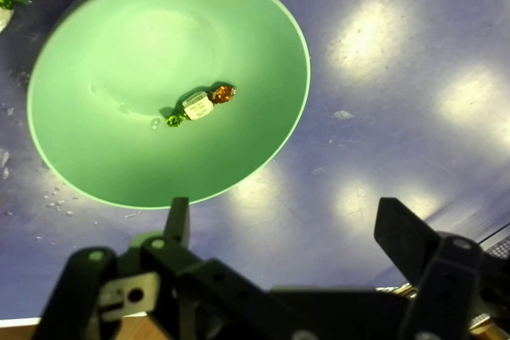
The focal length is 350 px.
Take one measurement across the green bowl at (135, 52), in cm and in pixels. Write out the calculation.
Real span ≈ 16.4 cm
Edge pixels: (27, 104), (304, 104)
Span in the image = 304 − 27 = 277 px
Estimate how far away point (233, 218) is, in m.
0.436
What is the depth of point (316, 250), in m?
0.577
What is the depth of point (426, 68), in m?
0.343
